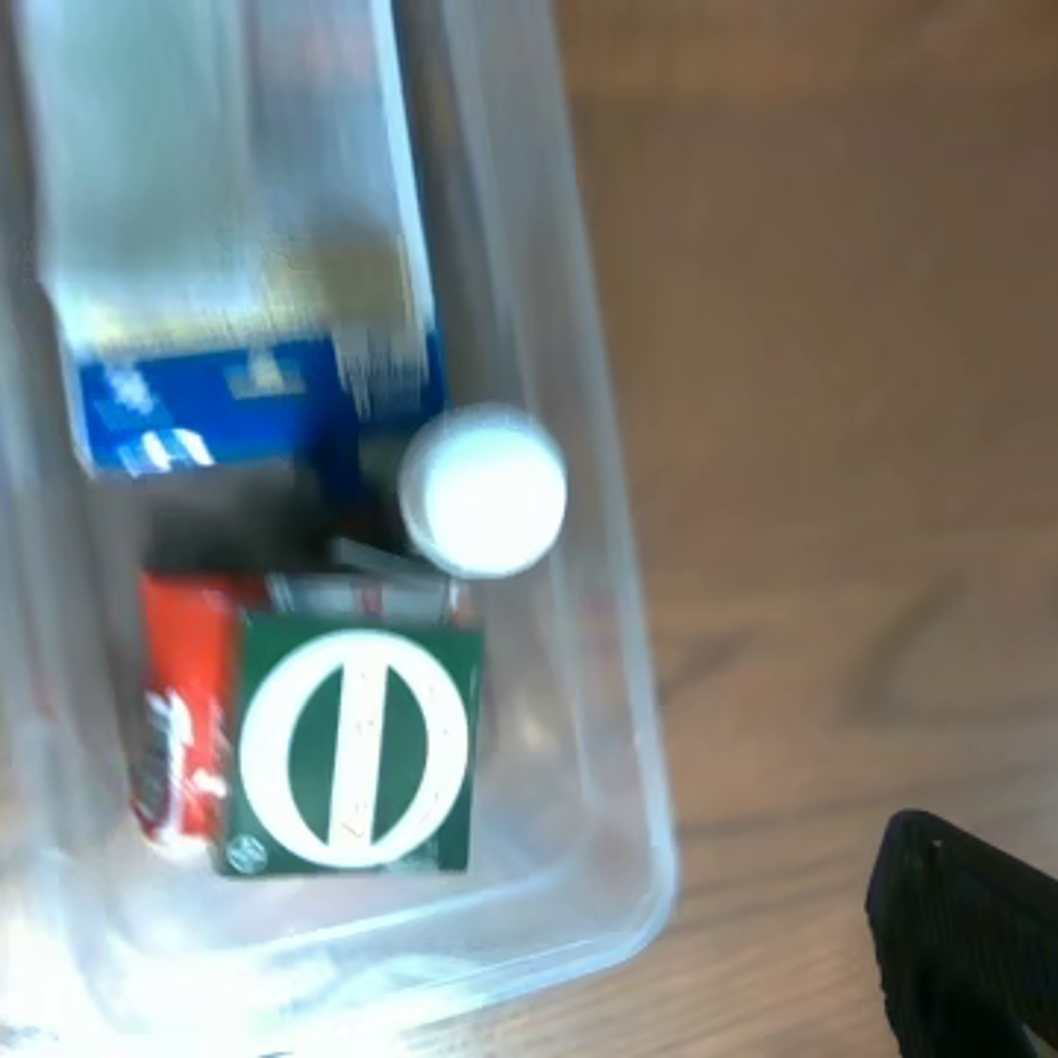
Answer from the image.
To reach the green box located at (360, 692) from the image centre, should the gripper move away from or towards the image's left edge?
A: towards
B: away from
A

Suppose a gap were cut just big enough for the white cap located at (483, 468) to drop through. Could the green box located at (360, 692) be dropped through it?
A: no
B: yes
A

